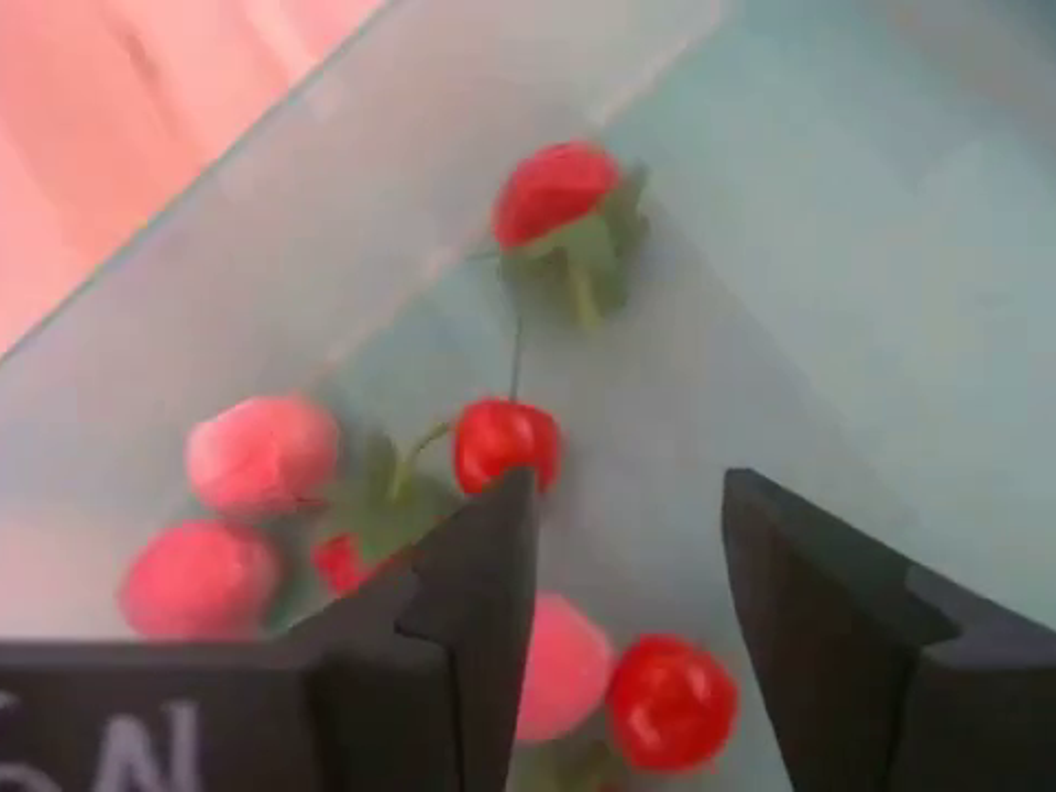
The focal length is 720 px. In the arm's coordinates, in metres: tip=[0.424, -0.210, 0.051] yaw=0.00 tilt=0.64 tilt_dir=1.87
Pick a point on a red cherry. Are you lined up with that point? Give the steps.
Red cherry: pixel (669, 685)
Where the gripper would land if lowered vertically: (671, 536)
Gap right in the image ≈ 0.000 m
Gap up in the image ≈ -0.029 m
Image right, in the arm's axes = (cos(yaw), sin(yaw)) = (cos(0.00), sin(0.00)) = (1.000, 0.000)
Image up, in the arm's axes = (-sin(yaw), cos(yaw)) = (0.000, 1.000)
Move = gap right × image right + gap up × image up = 0.000 × (1.000, 0.000) + (-0.029) × (0.000, 1.000) = (0.000, -0.029) m
New position = tip + move = (0.424, -0.210) + (0.000, -0.029) = (0.424, -0.239) m
Length of the move = √(0.000² + (-0.029)²) = 0.029 m
Lined up (within 0.02 m)? 0.029 ≥ 0.02, so no
